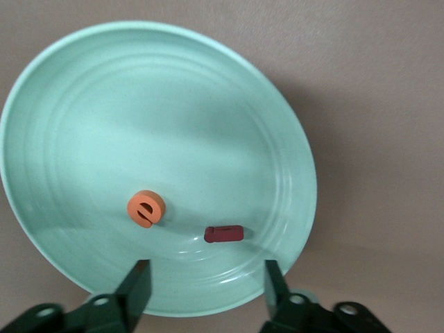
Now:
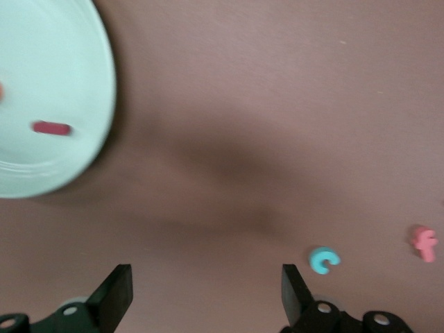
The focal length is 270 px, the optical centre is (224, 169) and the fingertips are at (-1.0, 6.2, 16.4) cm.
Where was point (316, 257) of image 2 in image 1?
out of view
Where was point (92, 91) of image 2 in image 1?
[267, 186]
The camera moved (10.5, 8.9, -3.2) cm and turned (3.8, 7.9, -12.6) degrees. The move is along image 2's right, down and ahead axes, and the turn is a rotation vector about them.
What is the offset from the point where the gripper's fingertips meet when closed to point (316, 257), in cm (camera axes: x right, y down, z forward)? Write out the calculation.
Same point in image 1: out of view, so can't triangulate
Depth by eye ≈ 24.7 cm
Right of the camera = (x − centre x) × depth ÷ focal length = (316 − 224) × 24.7 ÷ 270 = 8.4 cm
Down from the camera = (y − centre y) × depth ÷ focal length = (257 − 169) × 24.7 ÷ 270 = 8.1 cm
From the fingertips = (right, down, depth) − fingertips = (8.4, 8.1, 24.7) − (-1.0, 6.2, 16.4) = (9.4, 1.9, 8.3) cm
Between the fingers? no
